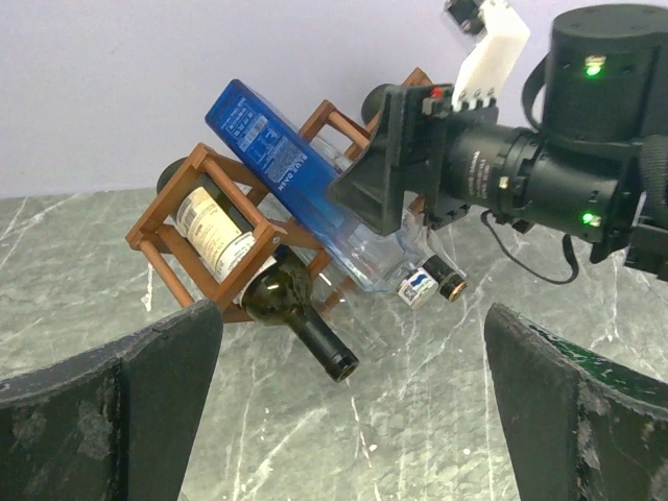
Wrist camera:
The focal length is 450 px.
Q: Which of these is closer to the viewer: pixel (36, 377) or pixel (606, 68)?
A: pixel (36, 377)
Q: In terms of depth, which comes first from the camera: pixel (579, 403) or pixel (472, 287)?
A: pixel (579, 403)
Q: Say the depth of pixel (361, 243).
A: 403 mm
